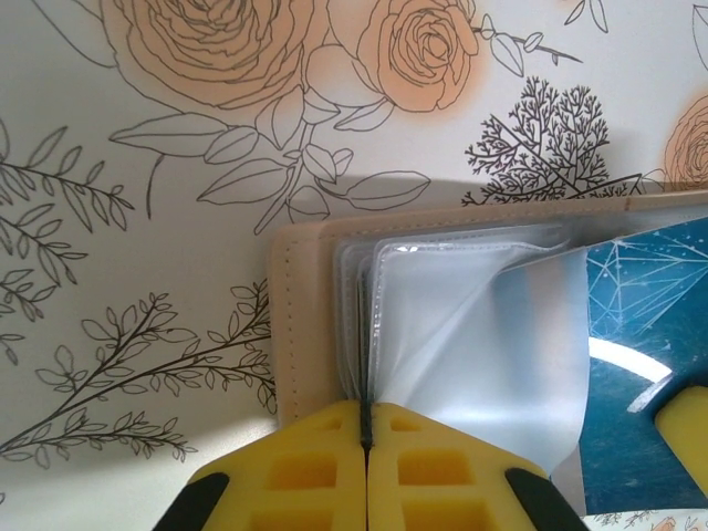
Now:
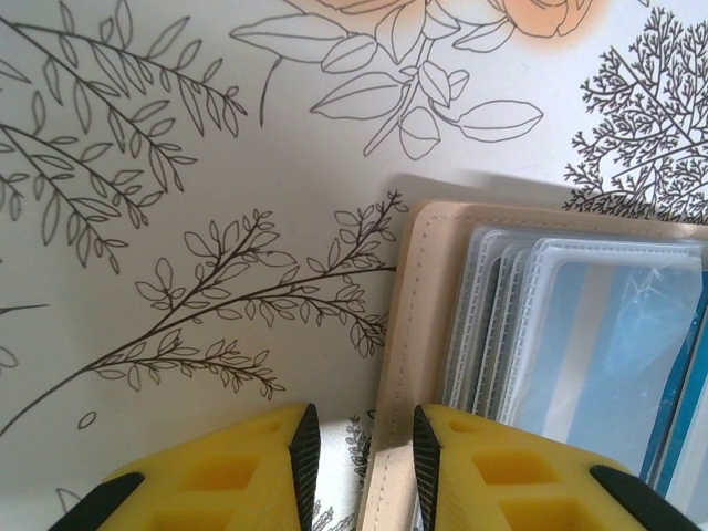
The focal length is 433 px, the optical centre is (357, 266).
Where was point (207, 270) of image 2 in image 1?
[108, 352]
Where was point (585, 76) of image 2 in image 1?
[469, 143]
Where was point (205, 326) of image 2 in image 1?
[110, 402]
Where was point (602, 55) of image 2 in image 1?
[483, 123]
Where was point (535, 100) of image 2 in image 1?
[421, 168]
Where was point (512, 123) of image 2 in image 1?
[400, 191]
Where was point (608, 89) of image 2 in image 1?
[493, 151]
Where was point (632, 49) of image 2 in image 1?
[511, 115]
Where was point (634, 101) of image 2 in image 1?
[519, 160]
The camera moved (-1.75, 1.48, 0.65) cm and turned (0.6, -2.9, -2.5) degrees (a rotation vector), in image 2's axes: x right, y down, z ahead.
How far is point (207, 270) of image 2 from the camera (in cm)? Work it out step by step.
Match in image 1: (108, 352)
Lens distortion: small
With the camera's turn undone = (108, 352) rotated by (-0.6, 2.9, 2.5) degrees = (132, 344)
Parallax in x = 132 - 207 = -75 px
Pixels from centre = 132 - 357 = -225 px
Depth = (focal length * move right - pixels from centre * move ahead) / parallax = (433 * (-1.75) - (-225) * 0.65) / (-75) = (-757.75 - (-146.25)) / (-75) = -611.5 / (-75) = 8.2 cm
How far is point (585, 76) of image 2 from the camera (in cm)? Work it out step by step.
Match in image 1: (469, 143)
Lens distortion: small
With the camera's turn undone = (469, 143) rotated by (-0.6, 2.9, 2.5) degrees = (498, 152)
Parallax in x = 498 - 585 = -87 px
Pixels from centre = 498 - 357 = 141 px
Depth = (focal length * move right - pixels from centre * move ahead) / parallax = (433 * (-1.75) - 141 * 0.65) / (-87) = (-757.75 - 91.65) / (-87) = -849.4 / (-87) = 9.8 cm
